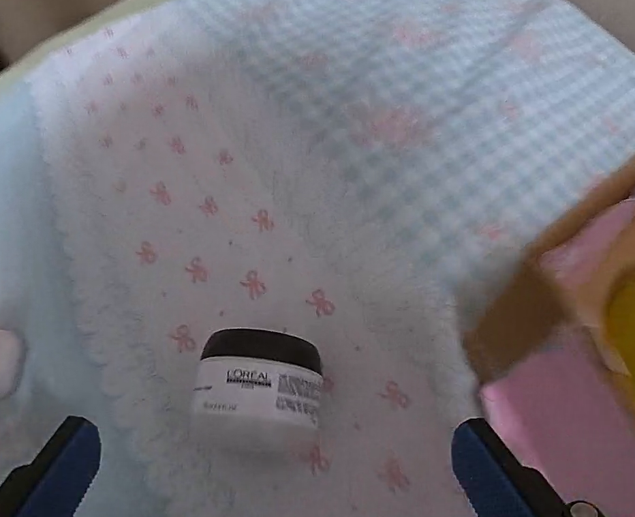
> Find the distance between the spot at (x=365, y=275) and the camera. (Unit: cm) Just the number.
21.4
> The spot at (x=217, y=414) or the spot at (x=285, y=89), farther from camera?
spot at (x=285, y=89)
> Can you measure the spot at (x=501, y=95) to the spot at (x=19, y=191) (cm)? Just the number.
37.1
> Is the distance from the camera to the spot at (x=19, y=191) greater than the distance to the spot at (x=569, y=305)? Write 1 for yes and 0 for no.
1
> Could you tell me how far apart the spot at (x=365, y=275) and the spot at (x=217, y=414) really are (cm)? Just the number.
10.4
> Let me check the distance from the spot at (x=320, y=328) to the spot at (x=285, y=89). (Unit: cm) Just the number.
17.6
